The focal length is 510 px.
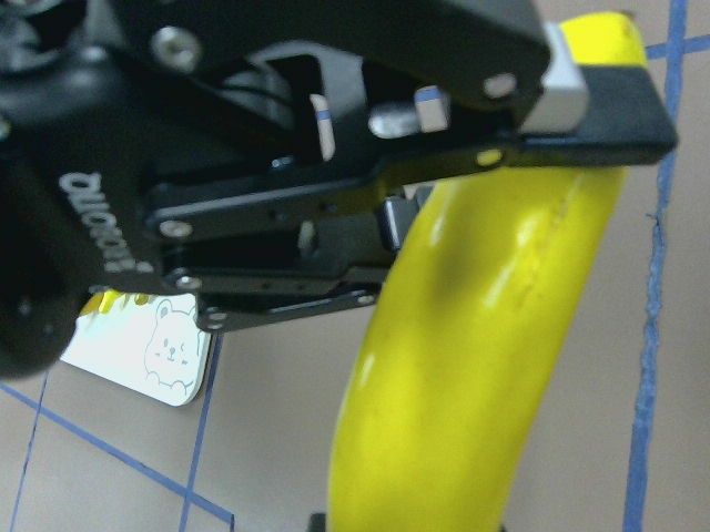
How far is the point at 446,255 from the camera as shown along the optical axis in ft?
0.379

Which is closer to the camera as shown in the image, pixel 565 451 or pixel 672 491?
pixel 672 491

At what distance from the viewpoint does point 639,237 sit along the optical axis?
312 millimetres

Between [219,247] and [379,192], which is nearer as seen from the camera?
[379,192]

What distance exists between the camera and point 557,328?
111 mm

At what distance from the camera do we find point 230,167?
0.316 ft

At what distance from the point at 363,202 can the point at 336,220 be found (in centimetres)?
4.8

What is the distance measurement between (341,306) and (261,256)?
0.043 meters

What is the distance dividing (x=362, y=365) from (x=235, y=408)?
1.369 ft

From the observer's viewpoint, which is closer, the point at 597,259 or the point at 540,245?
the point at 540,245

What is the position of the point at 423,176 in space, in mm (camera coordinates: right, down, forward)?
(13, -17, 98)

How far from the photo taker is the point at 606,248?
324 millimetres

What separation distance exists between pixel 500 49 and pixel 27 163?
3.15 inches

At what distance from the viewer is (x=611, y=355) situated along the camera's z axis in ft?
1.014

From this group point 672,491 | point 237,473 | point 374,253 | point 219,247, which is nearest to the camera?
point 219,247

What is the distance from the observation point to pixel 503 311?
10.7 centimetres

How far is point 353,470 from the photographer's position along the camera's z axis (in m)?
0.115

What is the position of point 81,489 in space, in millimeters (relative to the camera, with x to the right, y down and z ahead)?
(-351, 288, 653)

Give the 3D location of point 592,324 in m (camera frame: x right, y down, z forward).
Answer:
(0.147, 0.037, 0.319)

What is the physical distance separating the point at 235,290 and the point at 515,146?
0.252 feet

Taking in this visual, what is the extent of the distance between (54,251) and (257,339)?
0.405 m

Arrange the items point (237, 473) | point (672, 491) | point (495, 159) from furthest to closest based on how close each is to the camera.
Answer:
point (237, 473) > point (672, 491) > point (495, 159)

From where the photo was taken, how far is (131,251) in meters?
0.112
